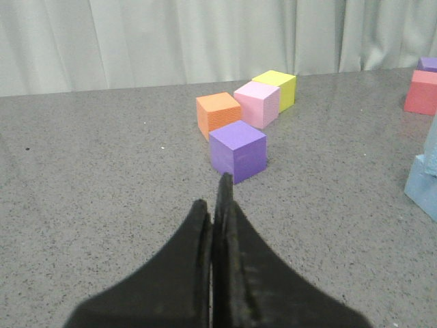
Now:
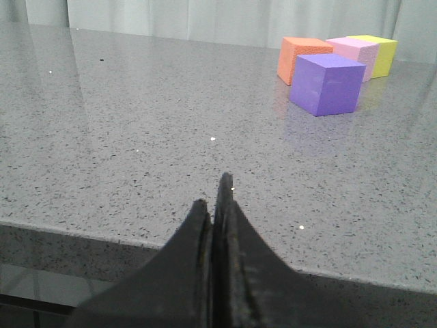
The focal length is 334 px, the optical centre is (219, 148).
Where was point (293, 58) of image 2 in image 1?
[208, 123]
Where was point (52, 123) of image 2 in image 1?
[1, 265]
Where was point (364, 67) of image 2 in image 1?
[265, 137]
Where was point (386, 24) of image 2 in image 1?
[287, 47]
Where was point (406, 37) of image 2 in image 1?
[306, 56]
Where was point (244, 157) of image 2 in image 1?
hidden
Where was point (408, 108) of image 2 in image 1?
[309, 152]
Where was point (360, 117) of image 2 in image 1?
[270, 175]
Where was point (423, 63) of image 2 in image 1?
[324, 74]
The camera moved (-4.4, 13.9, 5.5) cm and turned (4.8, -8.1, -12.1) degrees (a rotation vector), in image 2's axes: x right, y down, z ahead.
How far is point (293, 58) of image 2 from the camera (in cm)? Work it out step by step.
Same point in image 1: (208, 123)
Lens distortion: small
Without the rotation = (208, 123) rotated by (-4.8, 8.1, 12.1) degrees = (258, 154)
Parallax in y = 154 − 58 = 96 px
Pixels from centre = 154 − 148 = 6 px
Depth = (focal length × move down − pixels from centre × move ahead) ÷ parallax = (334 × 13.9 − 6 × 5.5) ÷ 96 = (4642.6 − 33) ÷ 96 = 4609.6 ÷ 96 = 48.0 cm
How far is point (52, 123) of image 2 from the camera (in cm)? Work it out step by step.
Same point in image 1: (1, 265)
Lens distortion: small
Without the rotation = (1, 265) rotated by (-4.8, 8.1, 12.1) degrees = (37, 245)
Parallax in y = 245 − 123 = 122 px
Pixels from centre = 245 − 148 = 97 px
Depth = (focal length × move down − pixels from centre × move ahead) ÷ parallax = (334 × 13.9 − 97 × 5.5) ÷ 122 = (4642.6 − 533.5) ÷ 122 = 4109.1 ÷ 122 = 33.7 cm
